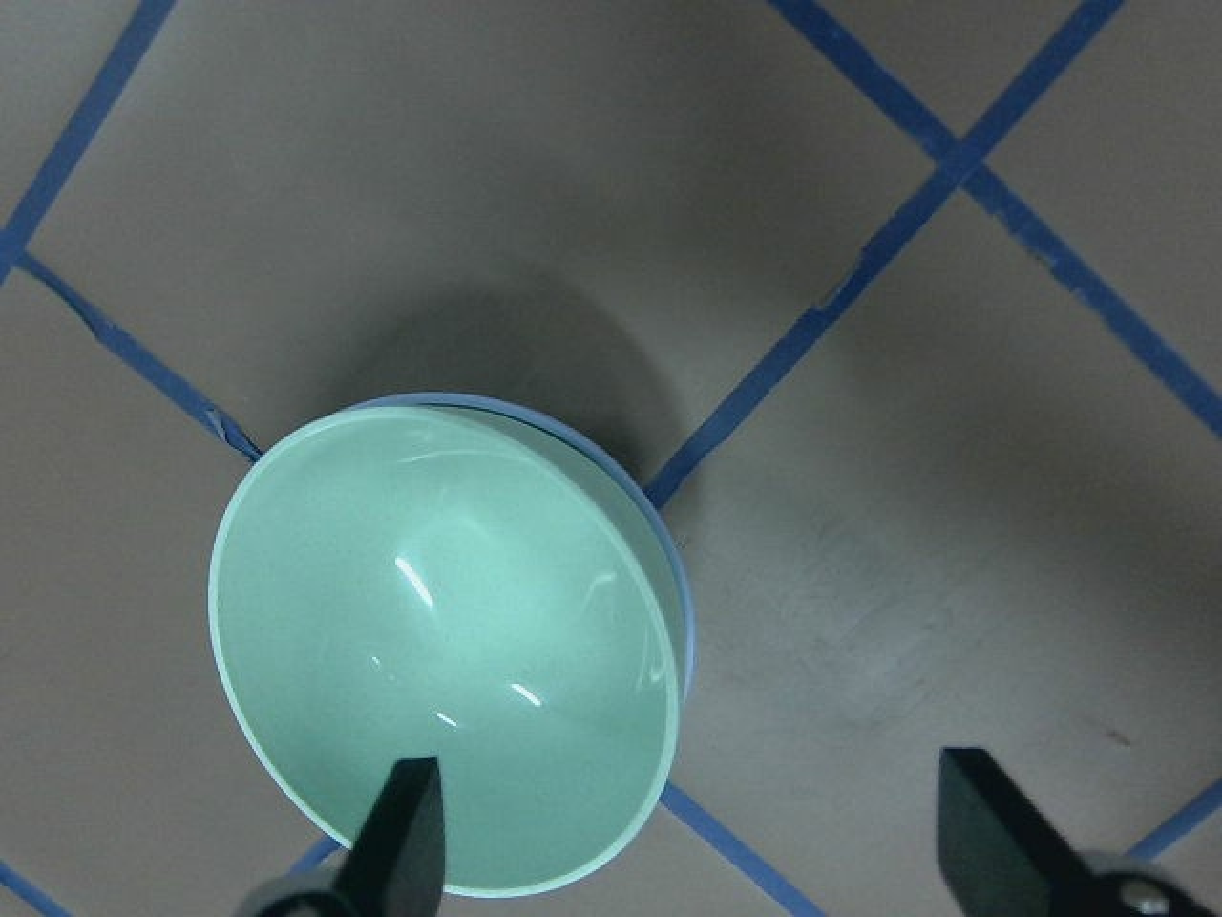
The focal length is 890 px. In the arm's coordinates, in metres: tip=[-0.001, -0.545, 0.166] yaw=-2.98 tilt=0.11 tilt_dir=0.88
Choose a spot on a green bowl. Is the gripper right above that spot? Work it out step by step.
Green bowl: pixel (440, 583)
Where the gripper would land: (690, 597)
Error right in the picture ~ -0.094 m
Error up in the picture ~ -0.018 m
Picture right, in the arm's axes = (cos(yaw), sin(yaw)) = (cos(-2.98), sin(-2.98)) = (-0.987, -0.161)
Picture up, in the arm's axes = (-sin(yaw), cos(yaw)) = (0.161, -0.987)
Move = error right * picture right + error up * picture up = -0.094 * (-0.987, -0.161) + (-0.018) * (0.161, -0.987) = (0.090, 0.033) m
New position = tip + move = (-0.001, -0.545) + (0.090, 0.033) = (0.089, -0.512) m
Distance to move = sqrt(0.090**2 + 0.033**2) = 0.096 m
Lined up (within 0.02 m)? 0.096 >= 0.02, so no
